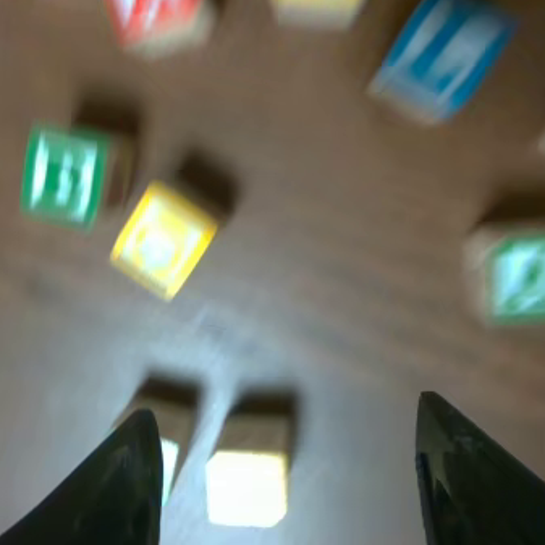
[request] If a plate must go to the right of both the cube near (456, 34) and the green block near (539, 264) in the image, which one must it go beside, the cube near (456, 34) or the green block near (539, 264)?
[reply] the green block
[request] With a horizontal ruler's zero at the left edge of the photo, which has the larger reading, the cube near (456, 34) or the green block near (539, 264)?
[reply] the green block
